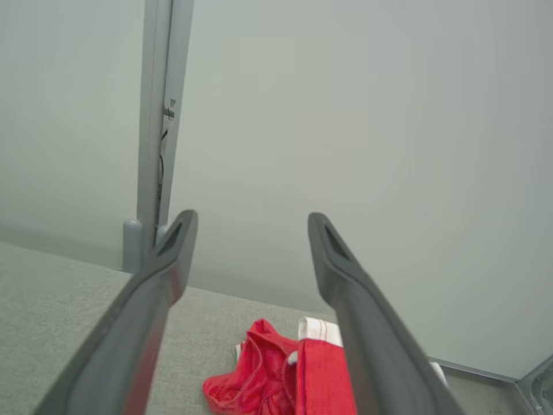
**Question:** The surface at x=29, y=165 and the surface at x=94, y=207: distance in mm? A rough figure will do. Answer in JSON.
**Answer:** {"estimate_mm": 139}

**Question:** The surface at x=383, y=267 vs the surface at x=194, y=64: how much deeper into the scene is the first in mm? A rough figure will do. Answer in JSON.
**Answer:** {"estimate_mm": 214}

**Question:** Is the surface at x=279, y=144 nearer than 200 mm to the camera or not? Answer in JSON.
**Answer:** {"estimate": false}

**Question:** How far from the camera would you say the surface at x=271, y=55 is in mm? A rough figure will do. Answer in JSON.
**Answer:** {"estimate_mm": 417}

